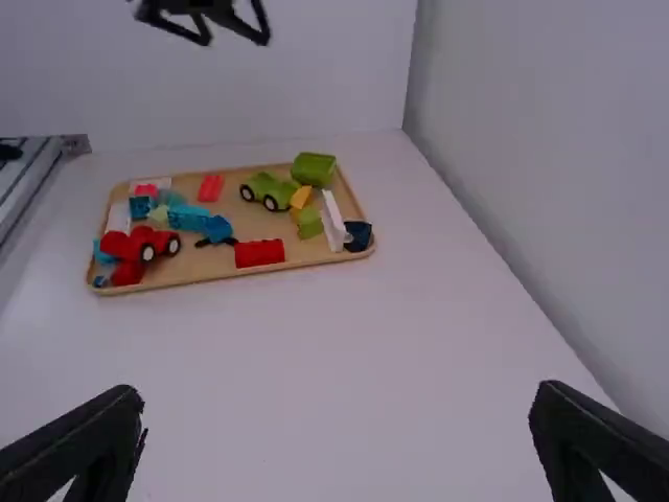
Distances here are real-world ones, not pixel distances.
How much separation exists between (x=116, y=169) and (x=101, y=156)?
0.07m

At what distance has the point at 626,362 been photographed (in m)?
0.42

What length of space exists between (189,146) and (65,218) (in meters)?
0.28

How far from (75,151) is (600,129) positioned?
843mm

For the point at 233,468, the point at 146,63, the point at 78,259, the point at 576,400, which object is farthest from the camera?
the point at 146,63

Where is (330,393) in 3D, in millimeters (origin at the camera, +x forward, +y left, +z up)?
(410, 5, -138)

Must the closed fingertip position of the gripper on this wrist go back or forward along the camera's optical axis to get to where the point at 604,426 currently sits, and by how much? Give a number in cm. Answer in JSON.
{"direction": "back", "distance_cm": 2.5}

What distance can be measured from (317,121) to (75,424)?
82.7cm

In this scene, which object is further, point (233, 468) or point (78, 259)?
point (78, 259)

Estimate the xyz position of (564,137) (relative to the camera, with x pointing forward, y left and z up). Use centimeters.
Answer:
(47.1, -26.5, 13.7)

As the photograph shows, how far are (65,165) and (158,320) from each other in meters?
0.46

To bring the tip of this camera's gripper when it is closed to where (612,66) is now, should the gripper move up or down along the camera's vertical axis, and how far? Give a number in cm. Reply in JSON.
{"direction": "up", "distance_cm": 22.2}

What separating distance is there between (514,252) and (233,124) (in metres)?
0.57

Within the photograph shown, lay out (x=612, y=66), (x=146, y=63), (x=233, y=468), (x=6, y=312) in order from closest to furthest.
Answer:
(x=233, y=468)
(x=612, y=66)
(x=6, y=312)
(x=146, y=63)

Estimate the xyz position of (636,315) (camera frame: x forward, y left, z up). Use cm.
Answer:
(40.4, -29.9, -5.9)

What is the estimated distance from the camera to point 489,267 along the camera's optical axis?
0.56 m

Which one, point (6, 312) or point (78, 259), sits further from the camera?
point (78, 259)

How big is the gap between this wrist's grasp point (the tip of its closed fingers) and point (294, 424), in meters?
0.32

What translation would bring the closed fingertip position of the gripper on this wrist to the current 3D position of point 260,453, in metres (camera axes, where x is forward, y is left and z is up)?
(0.268, 0.068, -0.141)

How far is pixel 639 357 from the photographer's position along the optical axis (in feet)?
1.33

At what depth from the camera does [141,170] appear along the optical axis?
2.400 ft

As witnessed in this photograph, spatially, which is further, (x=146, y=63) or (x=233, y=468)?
(x=146, y=63)

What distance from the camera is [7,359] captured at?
1.403ft

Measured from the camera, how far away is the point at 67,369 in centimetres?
42.1

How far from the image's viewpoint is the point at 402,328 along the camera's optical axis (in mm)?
474

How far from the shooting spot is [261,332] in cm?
46.6

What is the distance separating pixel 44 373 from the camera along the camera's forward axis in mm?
416
